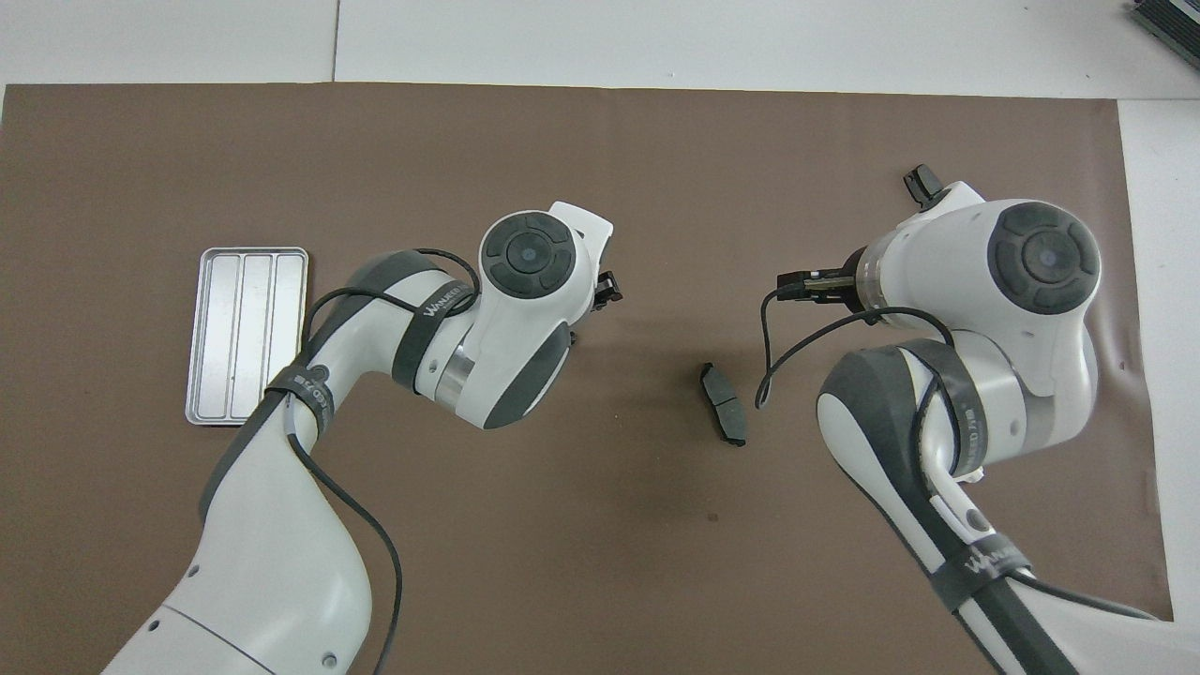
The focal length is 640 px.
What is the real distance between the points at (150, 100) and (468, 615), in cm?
85.3
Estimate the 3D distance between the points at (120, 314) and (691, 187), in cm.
80.9
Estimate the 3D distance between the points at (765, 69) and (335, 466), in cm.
82.2
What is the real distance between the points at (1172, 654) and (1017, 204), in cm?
25.8
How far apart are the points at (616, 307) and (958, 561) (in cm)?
56.8
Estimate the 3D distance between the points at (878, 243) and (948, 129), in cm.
51.9
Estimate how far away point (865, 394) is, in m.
0.431
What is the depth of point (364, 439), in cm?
85.7
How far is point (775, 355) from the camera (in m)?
0.889
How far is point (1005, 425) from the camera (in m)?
0.421
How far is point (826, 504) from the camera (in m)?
0.853
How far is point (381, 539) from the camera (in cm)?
84.7
